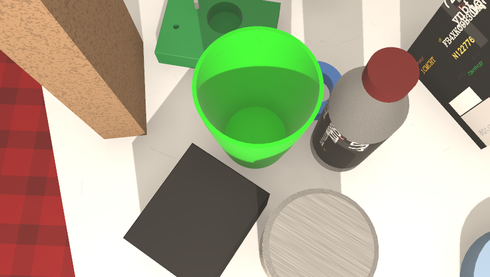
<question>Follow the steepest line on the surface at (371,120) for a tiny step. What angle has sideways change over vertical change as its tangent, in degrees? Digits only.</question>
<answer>23</answer>
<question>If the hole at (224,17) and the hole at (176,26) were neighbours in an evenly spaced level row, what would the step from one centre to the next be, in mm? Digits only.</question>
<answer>48</answer>
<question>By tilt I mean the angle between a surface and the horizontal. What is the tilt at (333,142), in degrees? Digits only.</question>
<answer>90</answer>
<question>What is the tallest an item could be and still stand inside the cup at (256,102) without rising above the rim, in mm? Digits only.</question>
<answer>119</answer>
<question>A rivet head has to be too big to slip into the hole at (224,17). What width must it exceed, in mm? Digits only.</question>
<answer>35</answer>
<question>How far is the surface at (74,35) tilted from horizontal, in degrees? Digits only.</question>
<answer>90</answer>
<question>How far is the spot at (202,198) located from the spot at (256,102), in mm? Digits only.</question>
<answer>120</answer>
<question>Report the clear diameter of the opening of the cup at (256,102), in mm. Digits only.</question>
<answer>83</answer>
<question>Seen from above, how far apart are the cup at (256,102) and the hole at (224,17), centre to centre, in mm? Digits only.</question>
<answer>117</answer>
